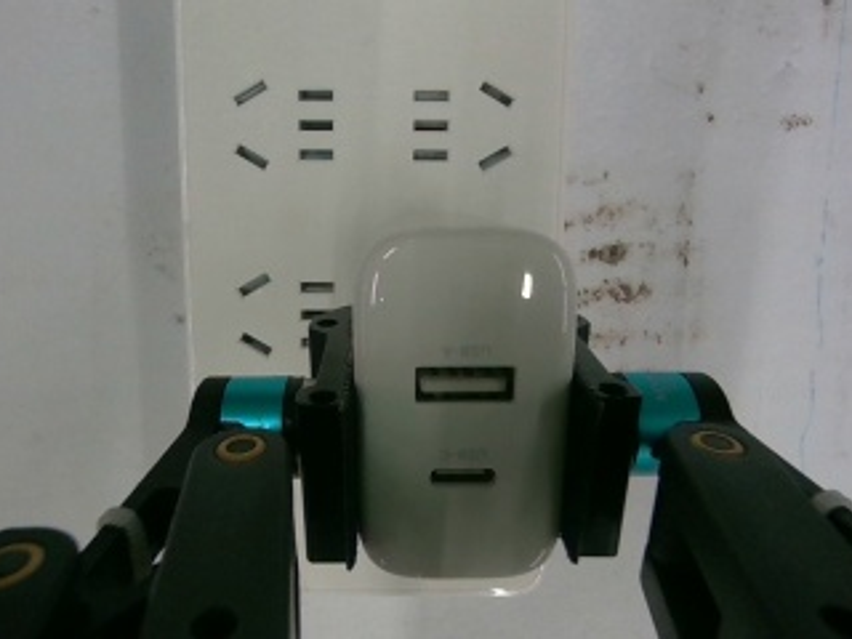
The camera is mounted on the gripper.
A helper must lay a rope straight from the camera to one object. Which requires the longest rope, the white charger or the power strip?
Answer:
the power strip
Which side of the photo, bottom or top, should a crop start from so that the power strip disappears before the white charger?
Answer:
top
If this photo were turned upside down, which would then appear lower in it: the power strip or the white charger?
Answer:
the power strip
